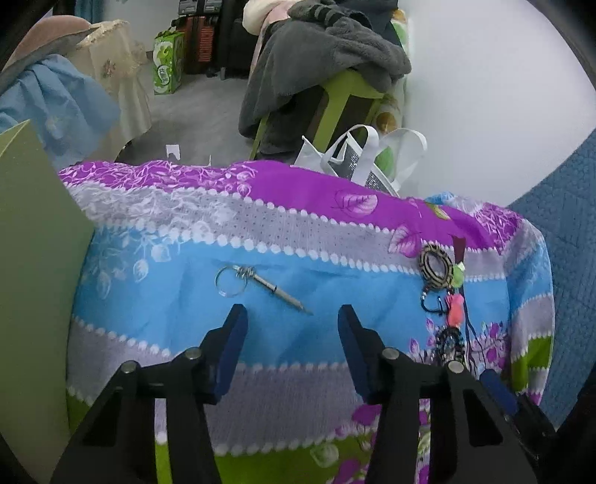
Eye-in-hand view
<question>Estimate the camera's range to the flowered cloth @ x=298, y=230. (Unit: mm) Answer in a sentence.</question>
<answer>Its depth is about 167 millimeters.</answer>
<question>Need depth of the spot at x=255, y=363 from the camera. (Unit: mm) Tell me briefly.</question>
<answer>119 millimeters from the camera.</answer>
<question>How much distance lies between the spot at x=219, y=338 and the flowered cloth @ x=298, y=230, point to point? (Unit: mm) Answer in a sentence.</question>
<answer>That's roughly 101 millimeters.</answer>
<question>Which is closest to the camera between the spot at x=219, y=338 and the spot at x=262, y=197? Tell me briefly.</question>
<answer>Looks like the spot at x=219, y=338.</answer>
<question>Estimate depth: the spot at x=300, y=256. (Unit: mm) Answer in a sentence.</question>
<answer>The spot at x=300, y=256 sits about 158 millimeters away.</answer>
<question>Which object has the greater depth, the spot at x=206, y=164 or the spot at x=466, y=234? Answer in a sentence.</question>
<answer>That's the spot at x=206, y=164.</answer>
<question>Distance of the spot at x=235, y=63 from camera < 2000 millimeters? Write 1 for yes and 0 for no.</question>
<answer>1</answer>
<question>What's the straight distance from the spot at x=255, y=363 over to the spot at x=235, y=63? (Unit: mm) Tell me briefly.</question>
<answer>Roughly 1472 millimeters in a straight line.</answer>
